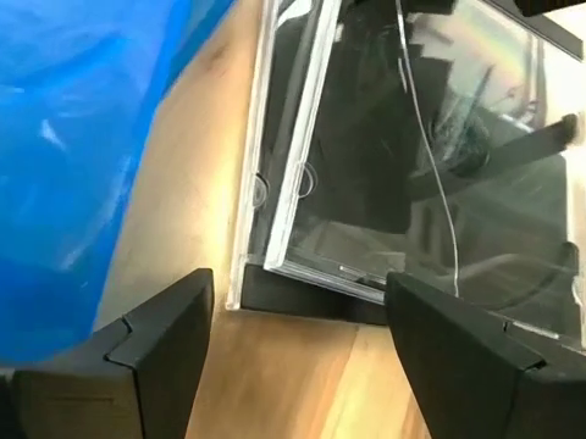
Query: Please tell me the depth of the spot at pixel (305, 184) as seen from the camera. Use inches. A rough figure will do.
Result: 5in.
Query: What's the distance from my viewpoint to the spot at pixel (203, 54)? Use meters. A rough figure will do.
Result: Maybe 0.12m.
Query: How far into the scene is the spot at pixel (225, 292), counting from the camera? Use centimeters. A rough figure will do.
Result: About 11cm.
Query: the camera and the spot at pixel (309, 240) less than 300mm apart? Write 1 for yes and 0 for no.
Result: 1
